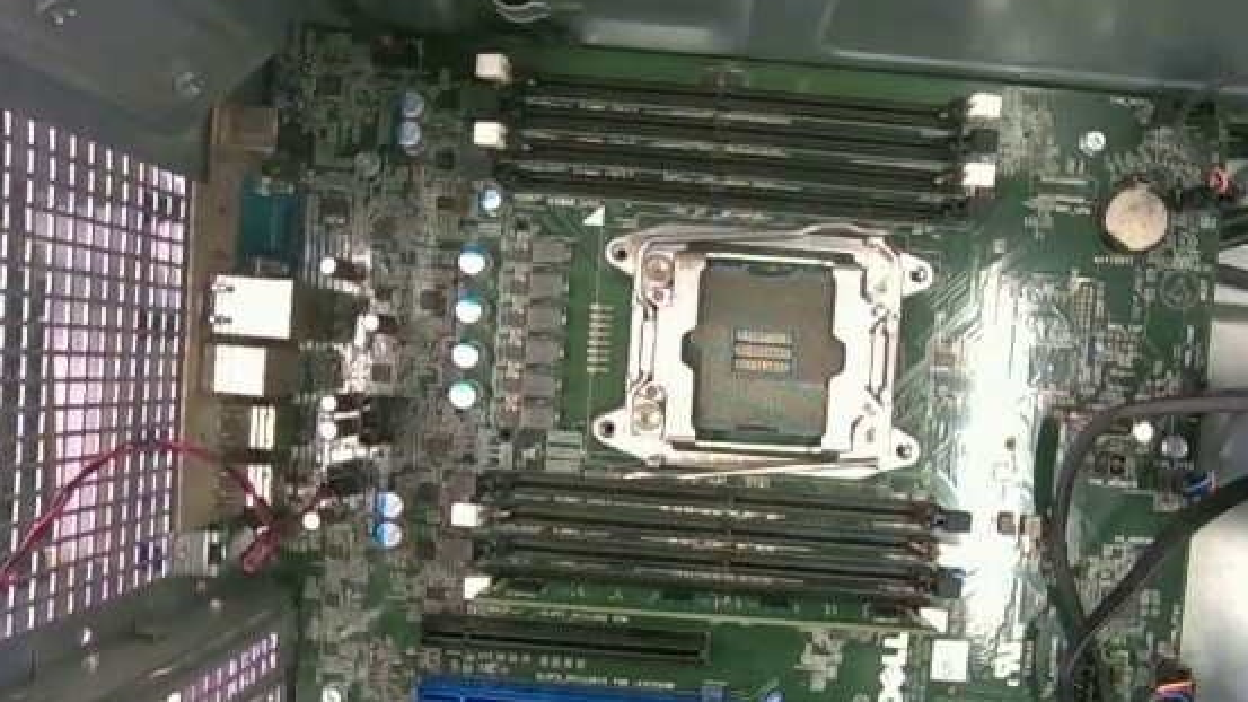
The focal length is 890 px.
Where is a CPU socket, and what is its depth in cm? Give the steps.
Position in the image: (766, 330)
Edges: (630, 338), (896, 358)
Size in the image = √((896 - 630)² + (358 - 338)²) = 267 px
Physical size ≈ 8.4 cm
Distance = focal length × physical size / size in the image = 890 × 8.4 / 267 = 28.0 cm
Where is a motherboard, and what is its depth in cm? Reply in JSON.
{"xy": [696, 353], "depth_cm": 28.0}
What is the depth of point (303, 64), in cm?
28.0
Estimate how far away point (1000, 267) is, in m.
0.28
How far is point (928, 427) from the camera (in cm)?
28.4
